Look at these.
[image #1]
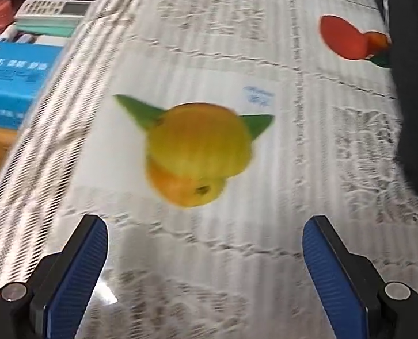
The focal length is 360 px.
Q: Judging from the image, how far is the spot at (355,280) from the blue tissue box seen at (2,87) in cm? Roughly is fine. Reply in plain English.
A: I get 35 cm.
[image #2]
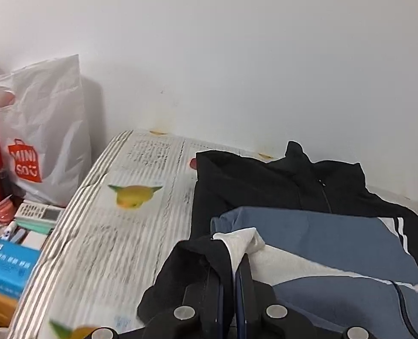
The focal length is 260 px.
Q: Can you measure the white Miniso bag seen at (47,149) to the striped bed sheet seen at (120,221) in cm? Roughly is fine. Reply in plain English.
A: That's roughly 27 cm.
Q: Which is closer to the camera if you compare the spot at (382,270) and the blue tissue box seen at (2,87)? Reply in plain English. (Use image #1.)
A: Looks like the spot at (382,270).
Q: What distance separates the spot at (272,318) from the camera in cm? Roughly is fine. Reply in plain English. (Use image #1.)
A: Its depth is about 14 cm.
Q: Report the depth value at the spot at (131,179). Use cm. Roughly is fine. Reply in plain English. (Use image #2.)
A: About 42 cm from the camera.
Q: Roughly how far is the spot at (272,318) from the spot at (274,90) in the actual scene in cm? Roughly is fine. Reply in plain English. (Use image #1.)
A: It's about 13 cm.
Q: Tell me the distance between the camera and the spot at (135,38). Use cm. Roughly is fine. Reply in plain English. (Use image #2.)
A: It's roughly 47 cm from the lens.
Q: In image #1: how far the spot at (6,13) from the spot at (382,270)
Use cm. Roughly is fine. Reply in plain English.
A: Approximately 54 cm.
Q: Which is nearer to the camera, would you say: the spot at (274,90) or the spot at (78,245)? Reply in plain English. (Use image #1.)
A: the spot at (78,245)
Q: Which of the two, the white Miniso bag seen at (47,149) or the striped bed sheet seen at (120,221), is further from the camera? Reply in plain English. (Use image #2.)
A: My answer is the white Miniso bag.
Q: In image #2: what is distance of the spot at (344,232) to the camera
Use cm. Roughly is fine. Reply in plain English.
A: The spot at (344,232) sits about 39 cm away.
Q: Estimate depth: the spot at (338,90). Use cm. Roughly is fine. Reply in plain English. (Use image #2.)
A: The camera is 50 cm from the spot at (338,90).
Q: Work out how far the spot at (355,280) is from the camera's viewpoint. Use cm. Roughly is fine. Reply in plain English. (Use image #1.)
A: It's about 8 cm away.
